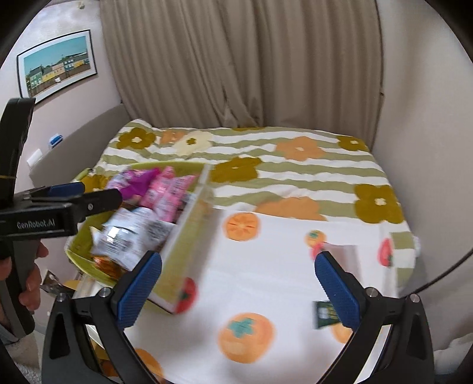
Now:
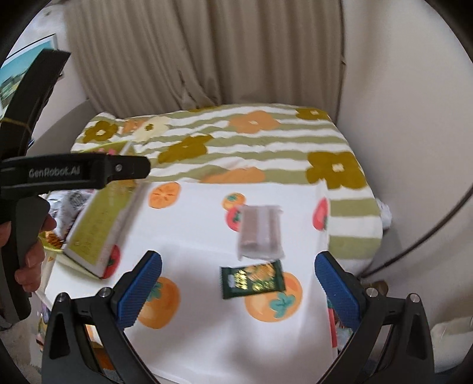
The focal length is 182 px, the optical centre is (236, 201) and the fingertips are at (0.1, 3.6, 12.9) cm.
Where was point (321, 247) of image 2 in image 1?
[390, 281]
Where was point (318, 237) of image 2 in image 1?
[385, 273]
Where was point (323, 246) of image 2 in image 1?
[391, 281]
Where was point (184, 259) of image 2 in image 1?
[275, 295]
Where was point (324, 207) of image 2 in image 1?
[388, 247]
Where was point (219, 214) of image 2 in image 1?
[303, 251]
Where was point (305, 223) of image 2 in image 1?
[374, 260]
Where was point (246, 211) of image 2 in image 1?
[334, 251]
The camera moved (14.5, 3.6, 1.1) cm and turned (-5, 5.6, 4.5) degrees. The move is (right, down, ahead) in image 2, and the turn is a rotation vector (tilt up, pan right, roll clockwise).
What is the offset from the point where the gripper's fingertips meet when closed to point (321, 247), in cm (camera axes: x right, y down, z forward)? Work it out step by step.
In image 1: (390, 281)
Lens distortion: too large to triangulate
Depth ≈ 26.5 cm
Right of the camera ≈ 13.8 cm
Down from the camera ≈ 7.3 cm
From the fingertips = (right, down, depth) − fingertips = (13.8, 7.3, 26.5) − (0.1, 3.6, 12.9) = (13.7, 3.7, 13.6) cm
Is that point where the fingertips would close? no
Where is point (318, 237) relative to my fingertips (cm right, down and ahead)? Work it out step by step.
In image 1: (385, 273)
Lens distortion: too large to triangulate
Depth ≈ 29.0 cm
Right of the camera ≈ 14.2 cm
Down from the camera ≈ 6.2 cm
From the fingertips = (right, down, depth) − fingertips = (14.2, 6.2, 29.0) − (0.1, 3.6, 12.9) = (14.1, 2.6, 16.1) cm
Is that point where the fingertips would close? no
